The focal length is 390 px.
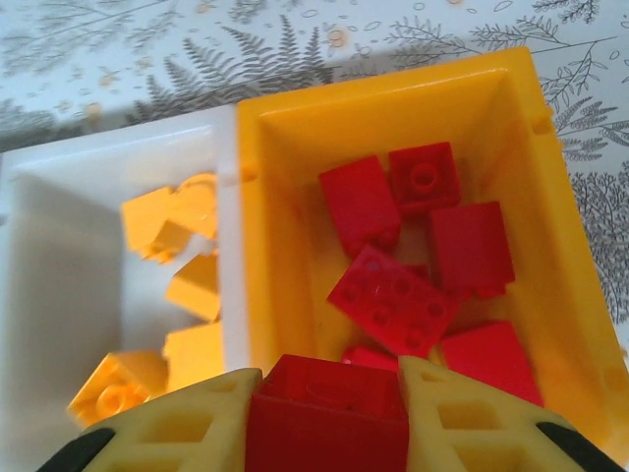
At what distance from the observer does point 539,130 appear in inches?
5.51

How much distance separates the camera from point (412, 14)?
0.25 m

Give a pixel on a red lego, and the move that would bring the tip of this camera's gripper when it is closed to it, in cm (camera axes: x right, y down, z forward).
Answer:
(329, 423), offset (0.1, -0.1, -2.3)

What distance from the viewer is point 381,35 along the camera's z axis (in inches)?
9.78

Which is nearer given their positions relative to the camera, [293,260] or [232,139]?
[232,139]

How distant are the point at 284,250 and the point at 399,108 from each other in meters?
0.08

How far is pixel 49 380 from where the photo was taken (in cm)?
18.0

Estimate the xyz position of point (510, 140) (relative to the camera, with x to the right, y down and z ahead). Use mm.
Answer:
(78, -39, 155)

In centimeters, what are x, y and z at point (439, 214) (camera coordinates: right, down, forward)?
(5.8, -1.0, 18.1)

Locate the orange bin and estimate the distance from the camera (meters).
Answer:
(285, 246), 0.173 meters

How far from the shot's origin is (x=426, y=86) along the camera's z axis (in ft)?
0.50

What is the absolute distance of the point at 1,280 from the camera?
0.552 ft

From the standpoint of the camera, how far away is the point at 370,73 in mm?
244

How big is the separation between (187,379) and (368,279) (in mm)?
102

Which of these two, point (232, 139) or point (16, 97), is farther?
point (16, 97)

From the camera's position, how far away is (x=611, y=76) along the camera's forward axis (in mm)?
215

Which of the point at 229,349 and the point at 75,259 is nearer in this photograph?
the point at 229,349

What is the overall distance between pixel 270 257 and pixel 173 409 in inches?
3.26

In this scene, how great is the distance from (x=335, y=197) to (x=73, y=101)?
0.749 feet
